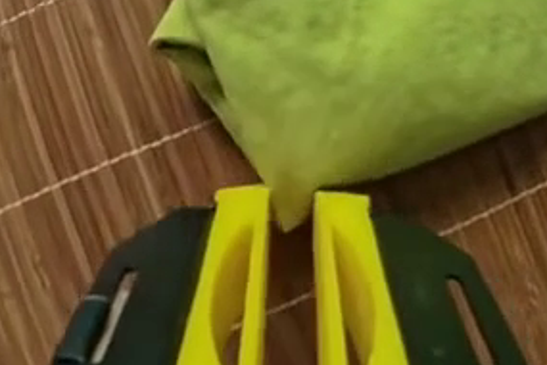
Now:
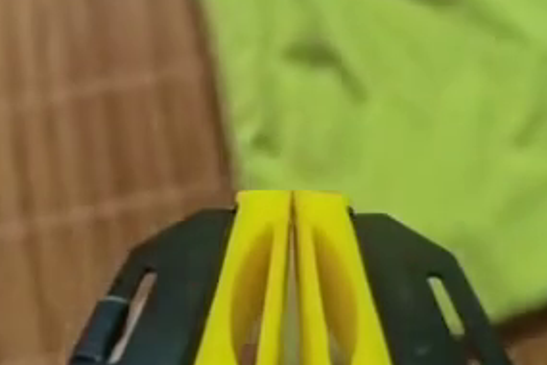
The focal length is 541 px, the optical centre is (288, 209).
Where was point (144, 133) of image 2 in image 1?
[79, 70]
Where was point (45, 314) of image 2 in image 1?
out of view
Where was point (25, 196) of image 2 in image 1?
out of view
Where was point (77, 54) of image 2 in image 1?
out of view
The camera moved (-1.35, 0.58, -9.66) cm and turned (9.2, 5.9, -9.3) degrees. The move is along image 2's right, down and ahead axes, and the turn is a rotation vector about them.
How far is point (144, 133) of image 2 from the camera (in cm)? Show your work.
In image 1: (79, 70)
Lens distortion: too large to triangulate
Depth by eye ≈ 28.8 cm
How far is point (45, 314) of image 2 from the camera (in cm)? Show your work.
In image 1: out of view, so can't triangulate
Depth by eye ≈ 25.8 cm
